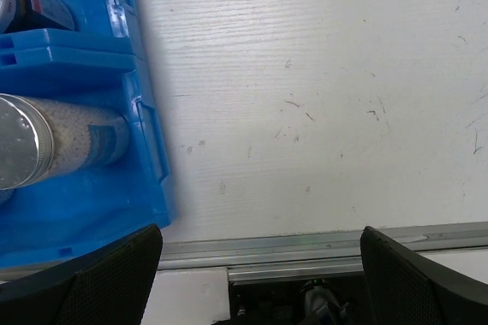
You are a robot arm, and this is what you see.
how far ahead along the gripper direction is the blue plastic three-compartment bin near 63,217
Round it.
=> 12 centimeters
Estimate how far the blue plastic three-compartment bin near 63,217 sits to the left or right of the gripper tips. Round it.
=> 22 centimeters left
